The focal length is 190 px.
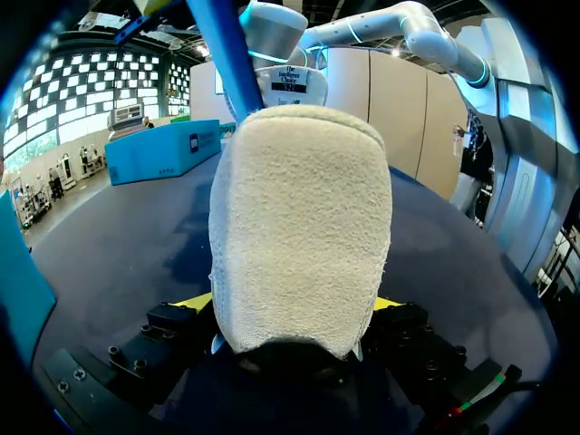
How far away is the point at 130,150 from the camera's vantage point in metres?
0.369

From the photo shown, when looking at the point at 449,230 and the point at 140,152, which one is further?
the point at 140,152

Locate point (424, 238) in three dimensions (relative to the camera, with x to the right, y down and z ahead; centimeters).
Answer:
(18.0, 2.2, 20.7)

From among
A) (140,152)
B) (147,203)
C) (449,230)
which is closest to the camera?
(449,230)

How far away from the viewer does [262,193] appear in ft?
0.174

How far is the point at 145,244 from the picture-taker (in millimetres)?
185

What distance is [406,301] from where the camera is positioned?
12.8cm

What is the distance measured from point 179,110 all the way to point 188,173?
5976 millimetres

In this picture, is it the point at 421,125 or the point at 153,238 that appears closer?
the point at 153,238

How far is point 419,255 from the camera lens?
17.9 cm

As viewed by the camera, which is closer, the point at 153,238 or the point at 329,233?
the point at 329,233

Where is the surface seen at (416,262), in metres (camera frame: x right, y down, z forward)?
(0.137, 0.043, 0.169)

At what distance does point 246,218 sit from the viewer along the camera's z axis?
55mm

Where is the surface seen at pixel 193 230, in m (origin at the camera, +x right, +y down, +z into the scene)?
(-0.117, 0.011, 0.216)

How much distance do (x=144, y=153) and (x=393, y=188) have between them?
24.67 inches

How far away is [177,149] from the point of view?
0.392 m

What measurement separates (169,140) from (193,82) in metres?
2.407

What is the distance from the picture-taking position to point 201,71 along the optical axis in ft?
5.690

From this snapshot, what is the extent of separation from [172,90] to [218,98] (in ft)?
14.562

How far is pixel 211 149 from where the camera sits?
0.622 m

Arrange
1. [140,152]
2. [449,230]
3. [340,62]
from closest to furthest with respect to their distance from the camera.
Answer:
[449,230], [140,152], [340,62]

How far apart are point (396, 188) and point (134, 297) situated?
1.556 feet

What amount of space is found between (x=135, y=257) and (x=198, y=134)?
46.1 cm
